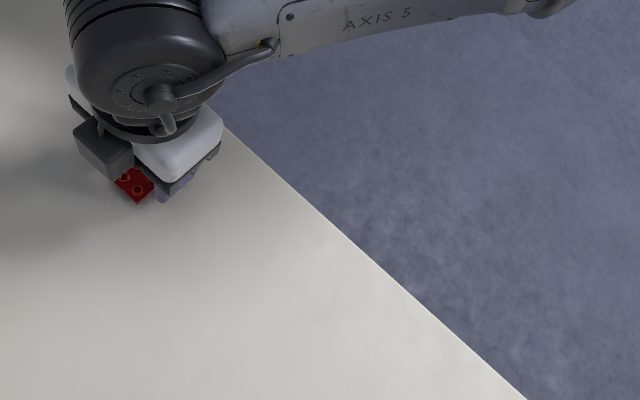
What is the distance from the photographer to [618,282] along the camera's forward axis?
1.56 metres

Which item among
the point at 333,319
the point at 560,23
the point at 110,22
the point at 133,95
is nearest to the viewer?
the point at 110,22

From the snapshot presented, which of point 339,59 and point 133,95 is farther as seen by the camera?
point 339,59

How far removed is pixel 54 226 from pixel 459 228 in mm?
1222

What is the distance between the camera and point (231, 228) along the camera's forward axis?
43.4 cm

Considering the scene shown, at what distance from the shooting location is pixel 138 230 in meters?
0.41

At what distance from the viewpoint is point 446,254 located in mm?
1385

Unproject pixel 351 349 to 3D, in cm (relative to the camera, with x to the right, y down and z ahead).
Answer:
(2.9, 13.8, 43.4)

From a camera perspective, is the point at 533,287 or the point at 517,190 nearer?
the point at 533,287

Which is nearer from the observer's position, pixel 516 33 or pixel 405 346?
pixel 405 346

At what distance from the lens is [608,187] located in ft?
5.51

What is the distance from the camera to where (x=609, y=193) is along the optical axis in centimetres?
167.3

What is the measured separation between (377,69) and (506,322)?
2.847 feet

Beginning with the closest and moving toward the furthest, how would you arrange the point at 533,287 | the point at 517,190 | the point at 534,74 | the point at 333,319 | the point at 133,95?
the point at 133,95, the point at 333,319, the point at 533,287, the point at 517,190, the point at 534,74

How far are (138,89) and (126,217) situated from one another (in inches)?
8.18

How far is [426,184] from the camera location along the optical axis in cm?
143.9

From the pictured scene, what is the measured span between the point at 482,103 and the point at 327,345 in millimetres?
1387

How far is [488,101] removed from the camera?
5.336 ft

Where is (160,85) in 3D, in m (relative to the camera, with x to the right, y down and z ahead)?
(-0.077, -0.056, 0.229)

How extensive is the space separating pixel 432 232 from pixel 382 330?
3.224ft

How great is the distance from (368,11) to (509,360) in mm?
1333

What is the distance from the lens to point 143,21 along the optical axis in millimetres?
205

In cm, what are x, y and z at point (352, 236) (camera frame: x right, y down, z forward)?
(9.0, 10.1, 130.7)
